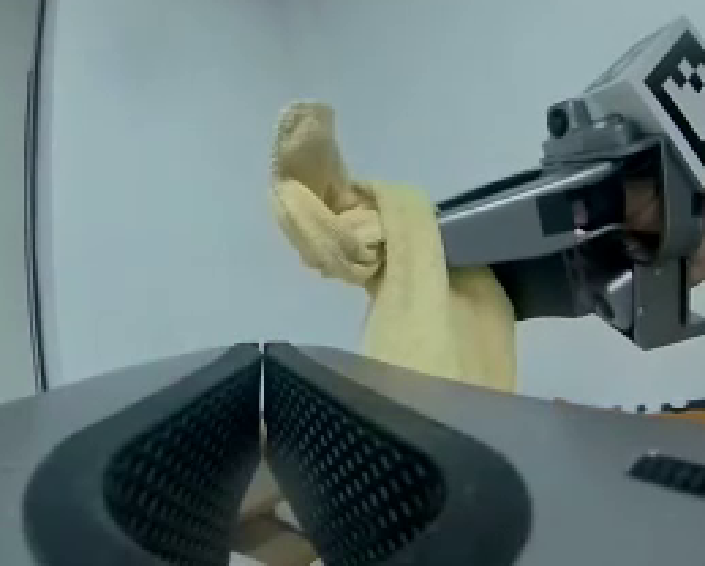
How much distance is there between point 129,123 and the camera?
1.03 meters

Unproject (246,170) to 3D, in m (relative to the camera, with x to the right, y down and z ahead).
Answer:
(-0.367, -0.385, 1.373)

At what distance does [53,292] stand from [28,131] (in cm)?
49.1

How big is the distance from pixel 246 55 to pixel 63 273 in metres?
1.03

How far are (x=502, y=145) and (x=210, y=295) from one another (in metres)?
1.04

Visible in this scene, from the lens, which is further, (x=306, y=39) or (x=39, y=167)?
(x=306, y=39)

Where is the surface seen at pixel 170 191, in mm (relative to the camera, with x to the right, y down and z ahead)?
(-553, -257, 1155)

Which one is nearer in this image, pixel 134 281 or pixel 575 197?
pixel 575 197

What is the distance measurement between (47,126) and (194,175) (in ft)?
1.59

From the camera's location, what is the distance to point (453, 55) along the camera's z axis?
4.130 ft

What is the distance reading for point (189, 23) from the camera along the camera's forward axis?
3.801 feet

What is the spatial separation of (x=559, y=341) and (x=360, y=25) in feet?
4.21

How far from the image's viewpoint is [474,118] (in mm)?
1288

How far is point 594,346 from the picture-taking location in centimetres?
120.0

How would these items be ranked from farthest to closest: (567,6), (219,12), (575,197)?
1. (219,12)
2. (567,6)
3. (575,197)

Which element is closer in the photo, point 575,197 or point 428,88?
point 575,197

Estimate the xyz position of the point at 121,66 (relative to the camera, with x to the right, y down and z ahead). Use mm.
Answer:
(-699, -628, 989)

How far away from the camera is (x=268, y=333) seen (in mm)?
1461

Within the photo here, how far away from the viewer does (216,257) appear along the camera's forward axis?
4.235 ft

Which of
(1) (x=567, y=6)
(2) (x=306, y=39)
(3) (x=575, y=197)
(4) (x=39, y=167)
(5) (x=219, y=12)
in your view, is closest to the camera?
(3) (x=575, y=197)

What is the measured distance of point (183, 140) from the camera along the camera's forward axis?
1.18 meters

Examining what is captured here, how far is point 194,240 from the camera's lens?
1.23 metres

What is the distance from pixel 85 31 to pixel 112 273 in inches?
29.43
